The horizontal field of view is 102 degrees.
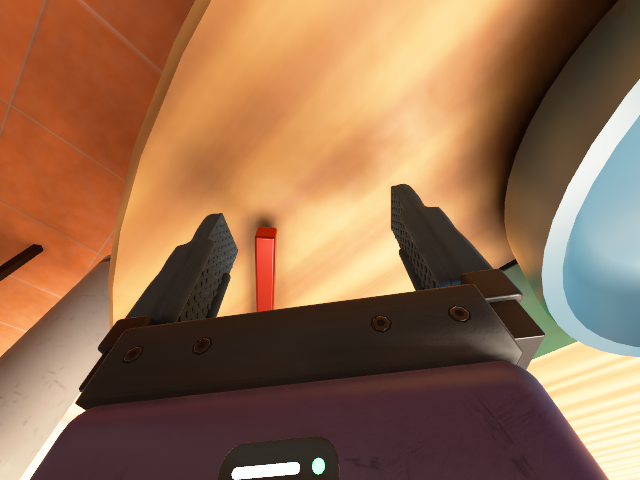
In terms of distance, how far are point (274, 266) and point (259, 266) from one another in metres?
0.010

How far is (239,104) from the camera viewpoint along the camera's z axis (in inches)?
5.68

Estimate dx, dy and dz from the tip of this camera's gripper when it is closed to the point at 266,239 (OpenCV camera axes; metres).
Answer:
(-0.029, 0.011, 0.018)

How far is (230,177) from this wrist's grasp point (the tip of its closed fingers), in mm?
61

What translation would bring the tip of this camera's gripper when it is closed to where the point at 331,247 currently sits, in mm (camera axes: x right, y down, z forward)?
(15, 17, 49)

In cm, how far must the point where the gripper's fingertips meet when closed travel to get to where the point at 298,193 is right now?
3.1

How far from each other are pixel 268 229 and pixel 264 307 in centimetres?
6.9

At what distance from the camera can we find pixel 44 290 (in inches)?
48.08

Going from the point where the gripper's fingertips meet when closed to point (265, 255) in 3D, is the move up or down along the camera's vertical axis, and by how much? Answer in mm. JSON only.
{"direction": "down", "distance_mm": 22}

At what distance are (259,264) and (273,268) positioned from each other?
0.034 feet

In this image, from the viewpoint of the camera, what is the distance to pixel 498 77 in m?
0.141

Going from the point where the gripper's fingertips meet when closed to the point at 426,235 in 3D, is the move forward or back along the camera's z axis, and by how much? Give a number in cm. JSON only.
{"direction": "back", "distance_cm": 5.2}

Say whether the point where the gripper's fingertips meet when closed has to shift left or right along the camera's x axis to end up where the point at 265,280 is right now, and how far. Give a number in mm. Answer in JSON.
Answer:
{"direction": "left", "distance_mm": 34}

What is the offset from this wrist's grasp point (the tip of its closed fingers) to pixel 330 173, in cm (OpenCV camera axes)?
(1.3, -3.2, 1.5)

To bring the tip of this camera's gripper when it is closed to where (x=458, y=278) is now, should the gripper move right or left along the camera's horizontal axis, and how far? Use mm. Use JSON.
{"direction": "right", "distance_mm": 50}

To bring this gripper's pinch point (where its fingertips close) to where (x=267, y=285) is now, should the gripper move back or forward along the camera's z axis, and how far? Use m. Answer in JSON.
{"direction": "forward", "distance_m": 0.041}

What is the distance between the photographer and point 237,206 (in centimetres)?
18.0

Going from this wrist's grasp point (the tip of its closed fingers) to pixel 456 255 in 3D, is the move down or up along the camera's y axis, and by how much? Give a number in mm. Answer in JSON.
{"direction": "down", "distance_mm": 17}

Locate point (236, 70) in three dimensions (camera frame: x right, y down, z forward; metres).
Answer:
(-0.043, -0.088, 0.135)

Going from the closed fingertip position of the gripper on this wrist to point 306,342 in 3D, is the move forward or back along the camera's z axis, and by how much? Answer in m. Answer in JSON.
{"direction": "back", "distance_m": 0.094}
